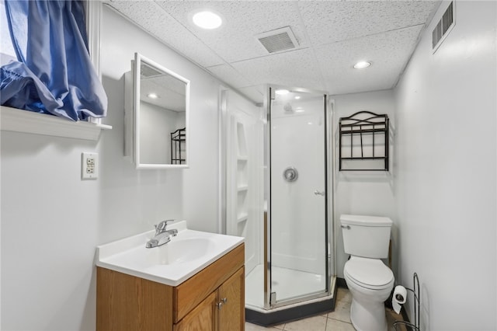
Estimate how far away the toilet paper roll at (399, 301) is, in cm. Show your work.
Edges: (402, 285), (396, 314)
True span ≈ 20.9 cm
Apparent span = sqrt((402 - 396)^2 + (314 - 285)^2) = 30 px
Focal length ≈ 230 px
Depth = focal length * true span / apparent span = 230 * 20.9 / 30 = 160.2 cm
